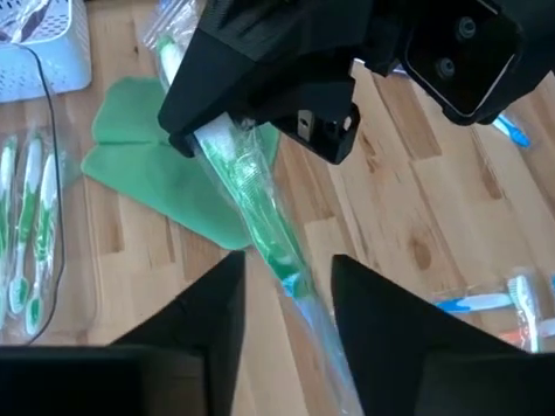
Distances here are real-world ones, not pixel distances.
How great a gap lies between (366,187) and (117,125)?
27.2cm

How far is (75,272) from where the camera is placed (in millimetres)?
350

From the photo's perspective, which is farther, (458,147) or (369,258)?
(458,147)

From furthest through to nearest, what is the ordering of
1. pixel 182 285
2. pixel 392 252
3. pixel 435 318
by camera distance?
1. pixel 392 252
2. pixel 182 285
3. pixel 435 318

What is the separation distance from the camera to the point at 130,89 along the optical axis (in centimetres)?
41.4

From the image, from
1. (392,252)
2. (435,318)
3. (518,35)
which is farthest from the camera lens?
(392,252)

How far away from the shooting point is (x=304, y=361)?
1.128 feet

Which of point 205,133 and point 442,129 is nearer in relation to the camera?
point 205,133

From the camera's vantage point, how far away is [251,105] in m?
0.15

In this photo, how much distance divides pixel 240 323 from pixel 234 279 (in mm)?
12

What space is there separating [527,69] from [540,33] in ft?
0.04

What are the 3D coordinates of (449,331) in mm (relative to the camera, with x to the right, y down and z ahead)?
(29, 21, 65)

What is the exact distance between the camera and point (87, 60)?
15.97 inches

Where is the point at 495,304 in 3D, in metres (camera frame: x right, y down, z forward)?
(0.210, 0.093, 0.373)

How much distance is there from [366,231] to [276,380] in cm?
16.8

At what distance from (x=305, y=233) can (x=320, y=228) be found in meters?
0.02

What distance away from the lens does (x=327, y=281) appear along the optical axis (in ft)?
1.22

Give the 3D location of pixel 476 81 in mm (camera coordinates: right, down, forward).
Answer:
(75, -48, 148)

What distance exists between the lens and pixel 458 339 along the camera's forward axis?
2.44 inches

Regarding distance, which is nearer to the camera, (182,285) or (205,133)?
(205,133)

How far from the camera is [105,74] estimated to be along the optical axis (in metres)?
0.43

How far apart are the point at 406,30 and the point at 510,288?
1.021ft

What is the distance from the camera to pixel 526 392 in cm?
4.1
